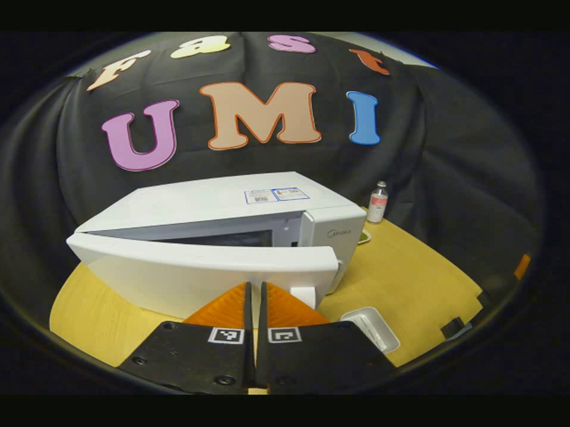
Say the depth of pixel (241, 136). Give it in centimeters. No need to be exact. About 50 centimeters
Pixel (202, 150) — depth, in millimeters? About 497 millimeters
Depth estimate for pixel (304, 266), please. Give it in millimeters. About 131 millimeters
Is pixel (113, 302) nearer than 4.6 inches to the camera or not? Nope
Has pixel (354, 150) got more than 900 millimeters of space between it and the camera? Nope
